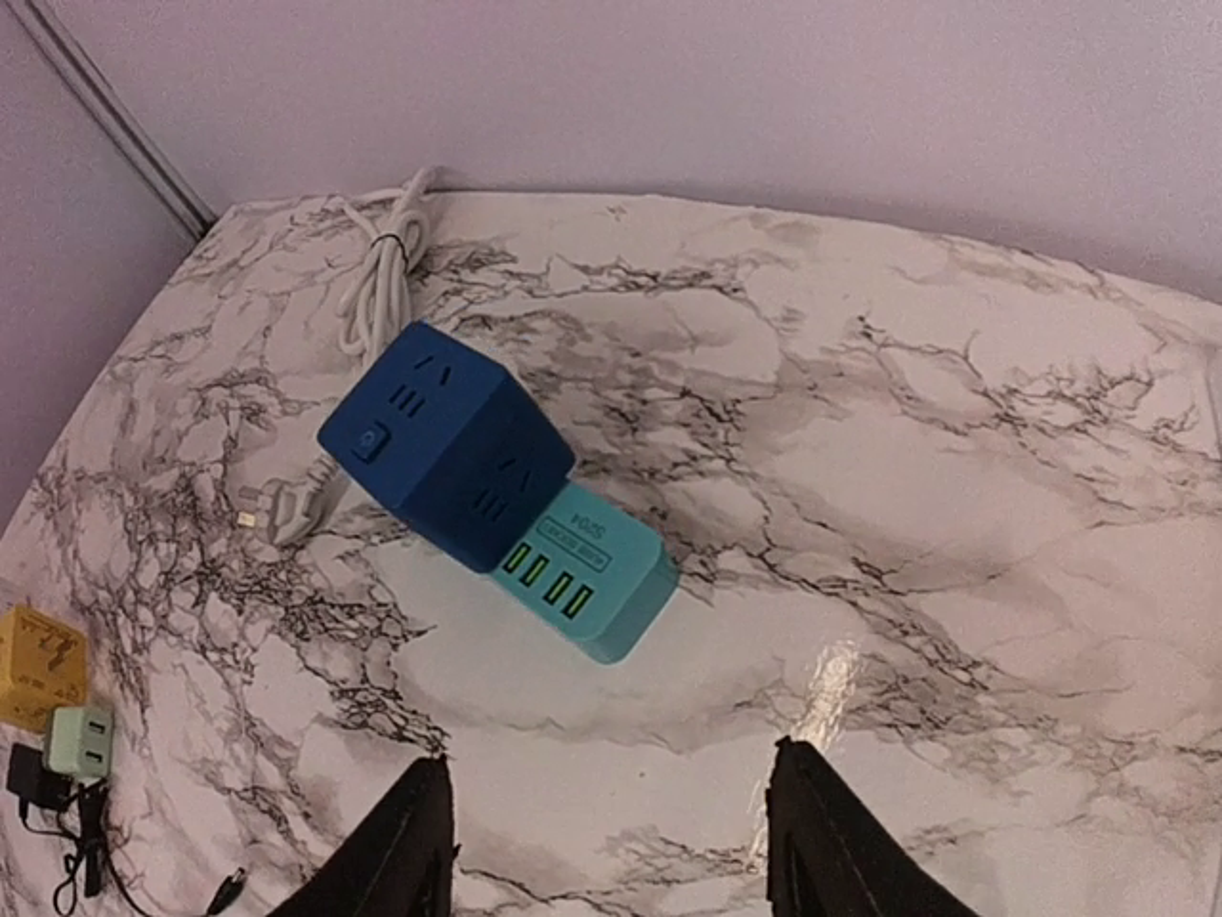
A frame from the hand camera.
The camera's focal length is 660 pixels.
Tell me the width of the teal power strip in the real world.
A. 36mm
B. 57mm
B.
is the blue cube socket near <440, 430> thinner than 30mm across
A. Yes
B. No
B.
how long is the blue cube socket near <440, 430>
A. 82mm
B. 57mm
A.
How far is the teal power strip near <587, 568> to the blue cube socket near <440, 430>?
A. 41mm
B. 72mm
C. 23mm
B.
